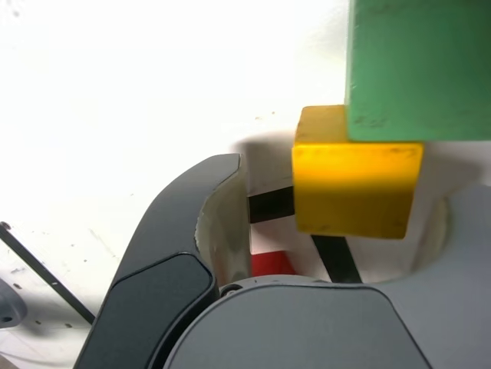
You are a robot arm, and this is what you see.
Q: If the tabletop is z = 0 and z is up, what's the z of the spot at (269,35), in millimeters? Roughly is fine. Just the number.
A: 0
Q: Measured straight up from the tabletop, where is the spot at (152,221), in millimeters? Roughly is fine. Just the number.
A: 76
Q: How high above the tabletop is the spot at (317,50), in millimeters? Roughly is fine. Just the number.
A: 0
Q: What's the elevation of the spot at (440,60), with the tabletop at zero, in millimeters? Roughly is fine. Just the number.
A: 40
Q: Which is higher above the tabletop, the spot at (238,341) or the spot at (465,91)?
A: spot at (238,341)
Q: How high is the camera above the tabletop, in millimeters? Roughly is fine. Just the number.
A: 133
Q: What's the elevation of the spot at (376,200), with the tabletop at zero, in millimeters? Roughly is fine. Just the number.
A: 41
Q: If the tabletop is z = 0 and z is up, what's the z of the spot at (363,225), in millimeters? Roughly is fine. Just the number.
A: 42
